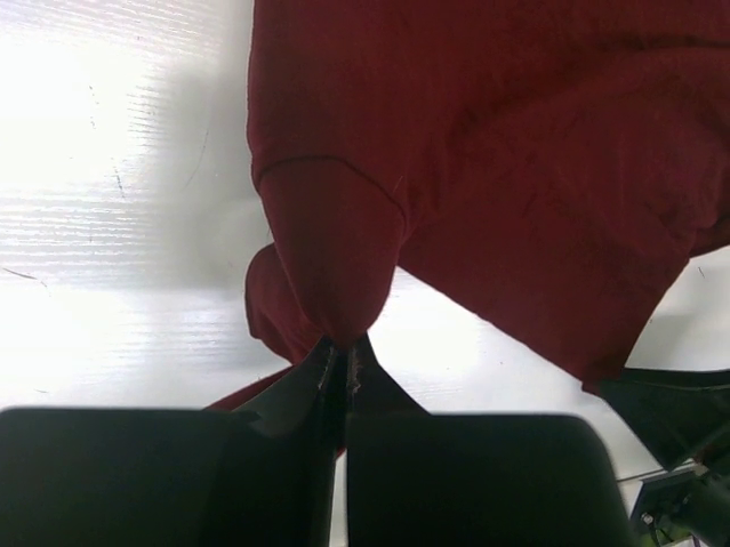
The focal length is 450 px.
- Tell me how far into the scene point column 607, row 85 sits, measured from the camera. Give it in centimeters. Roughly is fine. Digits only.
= 31
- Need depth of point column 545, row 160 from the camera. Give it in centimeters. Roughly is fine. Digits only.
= 31
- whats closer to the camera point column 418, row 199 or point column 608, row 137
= point column 418, row 199
